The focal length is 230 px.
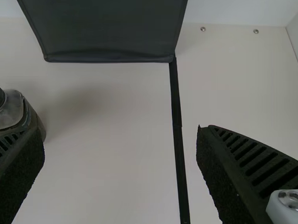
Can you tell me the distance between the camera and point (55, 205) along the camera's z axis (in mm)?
387

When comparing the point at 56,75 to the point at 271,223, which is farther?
the point at 56,75

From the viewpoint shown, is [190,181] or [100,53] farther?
[100,53]

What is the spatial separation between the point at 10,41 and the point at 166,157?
1.498 ft

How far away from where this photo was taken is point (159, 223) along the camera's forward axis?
0.39m

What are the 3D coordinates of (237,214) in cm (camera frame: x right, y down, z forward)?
(2.8, 3.3, 7.4)

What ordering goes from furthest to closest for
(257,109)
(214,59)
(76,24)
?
(214,59)
(257,109)
(76,24)

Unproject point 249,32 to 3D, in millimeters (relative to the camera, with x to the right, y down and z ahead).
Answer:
(261, -206, 616)

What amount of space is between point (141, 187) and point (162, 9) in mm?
321

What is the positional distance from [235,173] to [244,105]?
471 millimetres

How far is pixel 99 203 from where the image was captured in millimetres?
396

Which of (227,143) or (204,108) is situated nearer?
(227,143)

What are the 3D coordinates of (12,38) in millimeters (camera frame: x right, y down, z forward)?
(-330, -178, 541)

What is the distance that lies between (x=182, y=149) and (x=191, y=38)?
29.2 centimetres

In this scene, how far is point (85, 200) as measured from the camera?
1.297 feet

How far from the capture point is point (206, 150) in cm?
10.4

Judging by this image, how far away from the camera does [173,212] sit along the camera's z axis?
15.80 inches

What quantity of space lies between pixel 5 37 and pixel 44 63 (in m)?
0.13

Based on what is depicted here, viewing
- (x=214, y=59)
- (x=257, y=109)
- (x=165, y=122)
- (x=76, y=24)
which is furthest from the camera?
(x=214, y=59)

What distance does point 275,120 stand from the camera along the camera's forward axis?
0.51 meters

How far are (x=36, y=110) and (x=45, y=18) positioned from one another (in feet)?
0.59

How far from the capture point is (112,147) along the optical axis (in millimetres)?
443

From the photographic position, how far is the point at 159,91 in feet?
1.67
